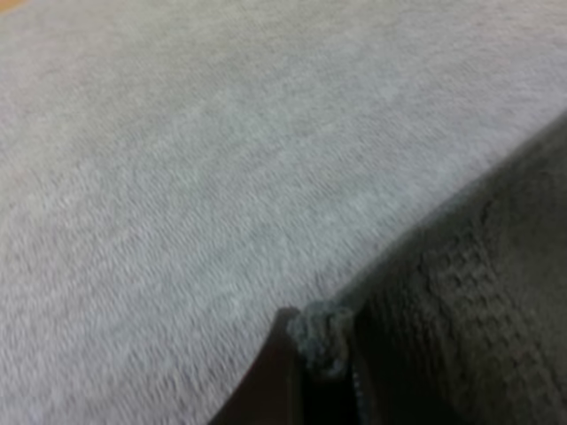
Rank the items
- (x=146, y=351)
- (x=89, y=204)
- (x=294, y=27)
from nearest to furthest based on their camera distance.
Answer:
(x=146, y=351) → (x=89, y=204) → (x=294, y=27)

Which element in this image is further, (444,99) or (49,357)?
(444,99)

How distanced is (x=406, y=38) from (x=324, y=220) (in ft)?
0.392

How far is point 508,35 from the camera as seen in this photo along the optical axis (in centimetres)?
28.3

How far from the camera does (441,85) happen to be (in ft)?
0.881

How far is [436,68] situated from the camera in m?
0.275

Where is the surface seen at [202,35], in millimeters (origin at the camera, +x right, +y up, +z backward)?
(-51, 103, -299)

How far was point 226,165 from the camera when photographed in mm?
253

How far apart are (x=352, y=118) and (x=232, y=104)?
0.061 m

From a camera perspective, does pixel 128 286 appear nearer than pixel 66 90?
Yes

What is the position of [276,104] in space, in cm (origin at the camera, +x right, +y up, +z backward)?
(-0.9, 5.9, -27.0)

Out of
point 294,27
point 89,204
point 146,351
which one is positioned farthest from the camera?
point 294,27

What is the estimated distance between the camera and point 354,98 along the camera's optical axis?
0.269 meters

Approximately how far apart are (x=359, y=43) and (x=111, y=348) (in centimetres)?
19.4

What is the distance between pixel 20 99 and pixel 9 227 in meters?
0.079

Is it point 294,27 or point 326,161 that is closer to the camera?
point 326,161

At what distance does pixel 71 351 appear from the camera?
21.2 cm

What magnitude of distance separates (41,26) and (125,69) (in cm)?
6.8

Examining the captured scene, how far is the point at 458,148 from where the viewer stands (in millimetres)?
248

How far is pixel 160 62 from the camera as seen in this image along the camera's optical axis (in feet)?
0.954

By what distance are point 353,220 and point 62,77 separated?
0.177m

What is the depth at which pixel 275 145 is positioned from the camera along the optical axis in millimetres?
257

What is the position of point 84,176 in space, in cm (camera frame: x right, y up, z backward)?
(-9.9, 2.1, -25.6)
